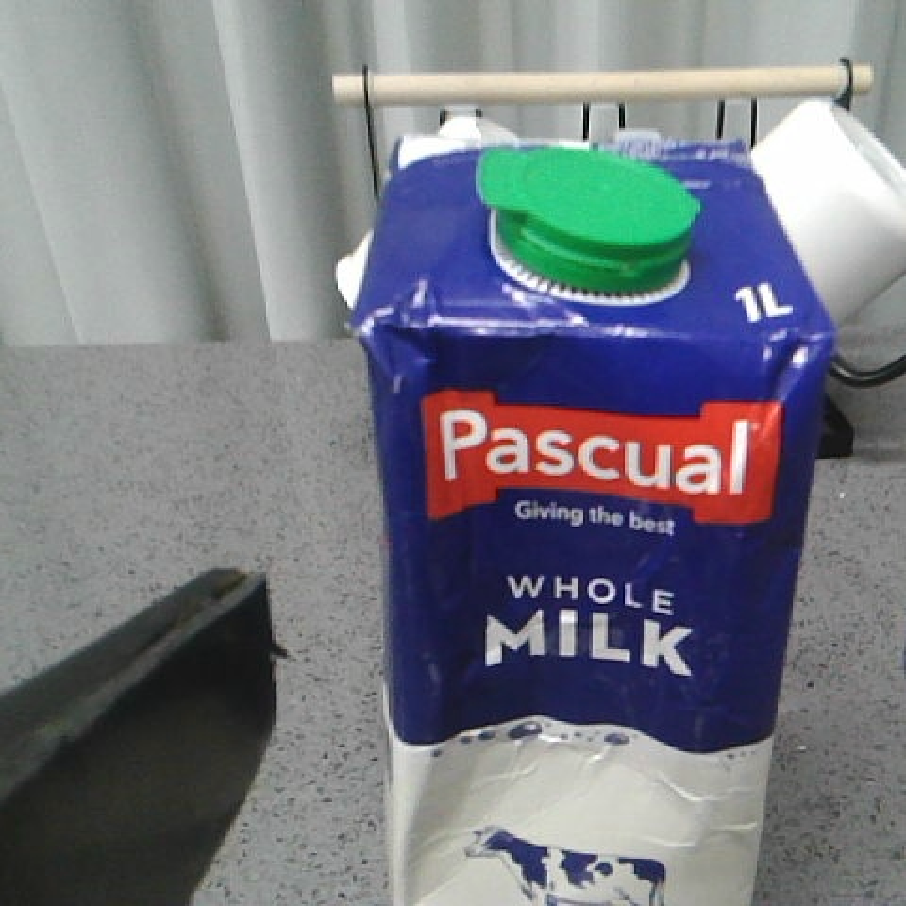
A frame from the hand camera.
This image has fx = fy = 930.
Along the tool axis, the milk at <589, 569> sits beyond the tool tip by 36 millimetres.
